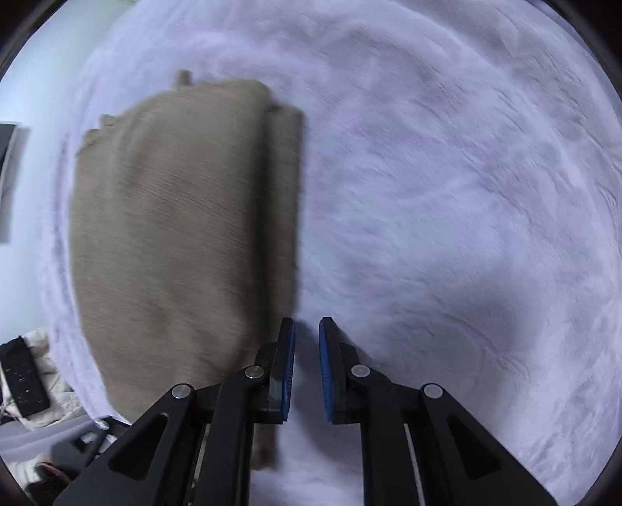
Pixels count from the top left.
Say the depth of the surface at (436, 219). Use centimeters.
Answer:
9.3 centimeters.
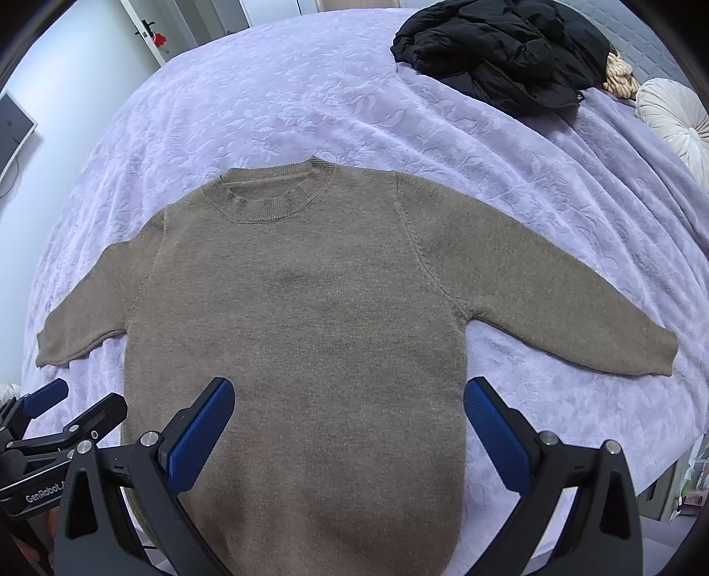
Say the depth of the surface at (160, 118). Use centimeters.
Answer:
46.7 centimeters.
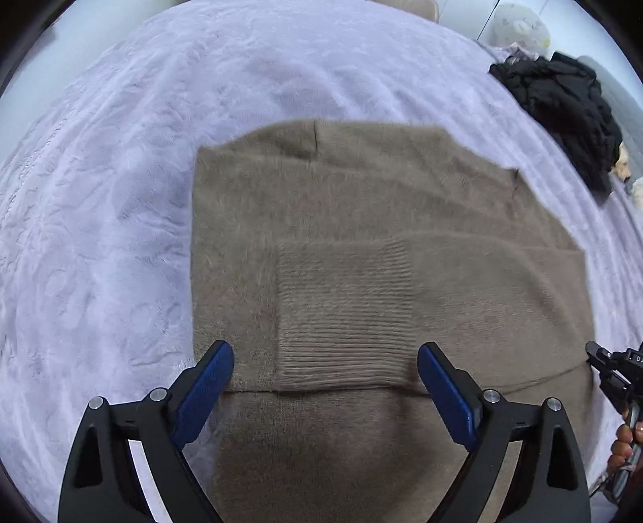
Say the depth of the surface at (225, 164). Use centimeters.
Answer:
14.9 centimeters.
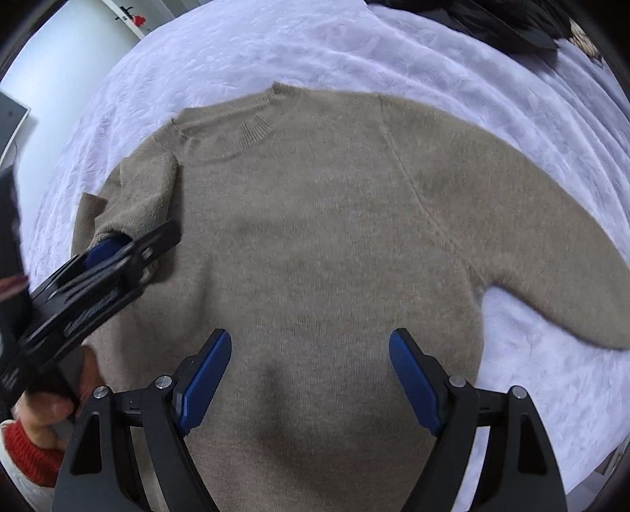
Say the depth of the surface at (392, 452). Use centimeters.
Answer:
13.1 centimeters.
